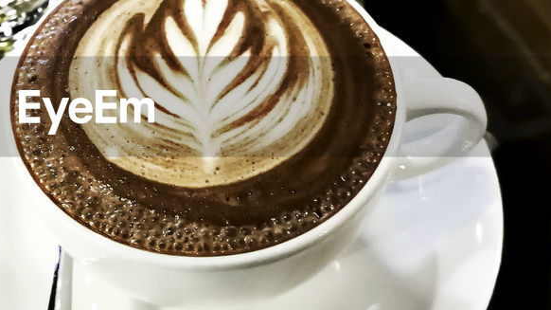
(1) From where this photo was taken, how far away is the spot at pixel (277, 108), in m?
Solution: Approximately 0.272 meters.
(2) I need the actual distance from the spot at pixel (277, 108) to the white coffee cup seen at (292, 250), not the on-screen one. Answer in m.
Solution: Approximately 0.044 meters.
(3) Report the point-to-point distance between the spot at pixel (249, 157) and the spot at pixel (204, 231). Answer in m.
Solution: Approximately 0.026 meters.
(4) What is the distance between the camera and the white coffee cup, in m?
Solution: Approximately 0.244 meters.
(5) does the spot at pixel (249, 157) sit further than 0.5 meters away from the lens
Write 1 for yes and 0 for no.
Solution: 0
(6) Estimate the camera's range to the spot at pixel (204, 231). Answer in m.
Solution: Approximately 0.248 meters.
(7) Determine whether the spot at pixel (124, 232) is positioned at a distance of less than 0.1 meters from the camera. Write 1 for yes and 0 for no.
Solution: 0
